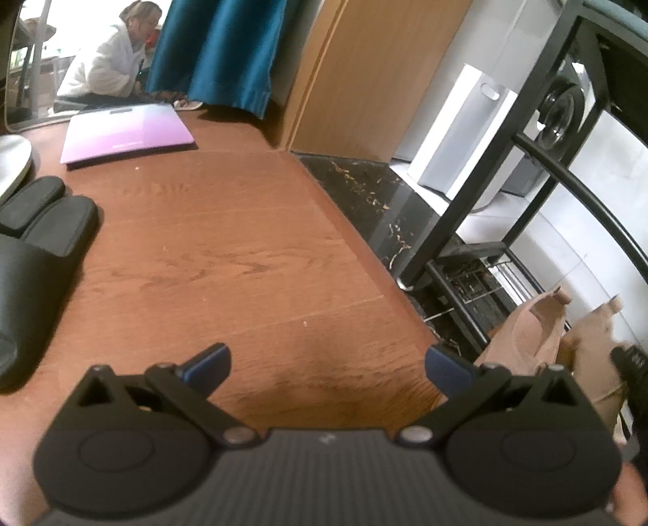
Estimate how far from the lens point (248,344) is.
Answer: Roughly 26.9 cm.
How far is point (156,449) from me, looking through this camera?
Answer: Roughly 4.8 cm.
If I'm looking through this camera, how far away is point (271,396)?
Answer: Roughly 24.2 cm.
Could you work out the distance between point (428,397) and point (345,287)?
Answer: Roughly 16.2 cm.
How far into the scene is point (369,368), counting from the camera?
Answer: Roughly 29.6 cm.
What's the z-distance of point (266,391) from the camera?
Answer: Roughly 24.5 cm.
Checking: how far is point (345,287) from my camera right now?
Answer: Roughly 36.5 cm.
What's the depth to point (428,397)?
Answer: Roughly 29.4 cm.
